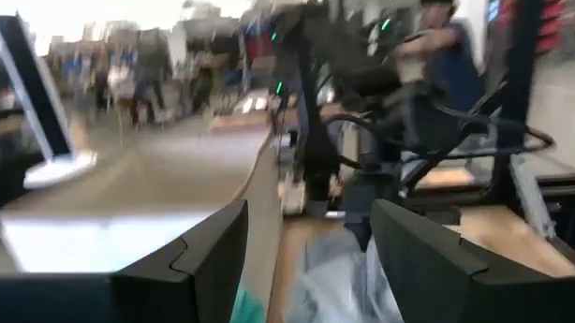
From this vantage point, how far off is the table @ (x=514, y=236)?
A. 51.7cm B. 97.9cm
A
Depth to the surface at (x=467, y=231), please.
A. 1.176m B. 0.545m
B
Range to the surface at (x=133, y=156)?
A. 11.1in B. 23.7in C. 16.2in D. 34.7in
B
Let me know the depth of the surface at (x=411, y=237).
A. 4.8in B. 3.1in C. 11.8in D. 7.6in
B
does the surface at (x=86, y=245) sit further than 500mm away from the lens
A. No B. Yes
A
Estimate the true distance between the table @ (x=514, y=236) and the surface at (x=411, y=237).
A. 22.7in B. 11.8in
A
